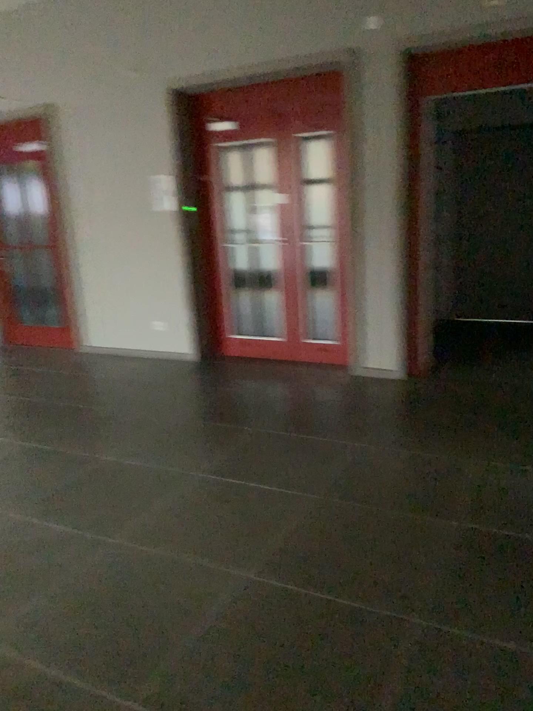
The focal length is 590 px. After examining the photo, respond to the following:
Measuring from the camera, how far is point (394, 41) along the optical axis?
4133 millimetres

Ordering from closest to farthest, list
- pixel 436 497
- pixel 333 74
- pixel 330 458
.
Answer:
pixel 436 497
pixel 330 458
pixel 333 74

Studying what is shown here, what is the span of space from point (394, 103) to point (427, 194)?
0.72 meters

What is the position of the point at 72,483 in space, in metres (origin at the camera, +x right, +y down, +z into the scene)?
(-1.05, 0.74, 3.20)

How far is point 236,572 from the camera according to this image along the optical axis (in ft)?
7.73

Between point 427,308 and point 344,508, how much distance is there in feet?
8.20

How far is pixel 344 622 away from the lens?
6.68 ft

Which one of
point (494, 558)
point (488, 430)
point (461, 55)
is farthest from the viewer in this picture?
point (461, 55)

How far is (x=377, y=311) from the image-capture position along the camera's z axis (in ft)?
15.5

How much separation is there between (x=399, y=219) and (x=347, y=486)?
7.67ft

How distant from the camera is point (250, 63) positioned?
15.5 ft

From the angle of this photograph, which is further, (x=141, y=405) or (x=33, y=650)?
(x=141, y=405)

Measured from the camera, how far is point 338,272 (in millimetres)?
4852

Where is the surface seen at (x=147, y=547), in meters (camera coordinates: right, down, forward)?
(-0.51, 0.87, 2.57)

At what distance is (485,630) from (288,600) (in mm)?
680

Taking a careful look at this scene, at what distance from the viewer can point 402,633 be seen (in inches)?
77.5

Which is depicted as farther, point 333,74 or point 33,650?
point 333,74

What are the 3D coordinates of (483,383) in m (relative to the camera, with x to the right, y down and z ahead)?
(1.64, 0.27, 4.44)

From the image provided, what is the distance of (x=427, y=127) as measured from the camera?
173 inches

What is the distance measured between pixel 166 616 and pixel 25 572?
2.33ft

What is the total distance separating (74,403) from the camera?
14.7 feet

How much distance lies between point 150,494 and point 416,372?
8.36 feet

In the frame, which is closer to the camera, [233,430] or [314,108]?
[233,430]
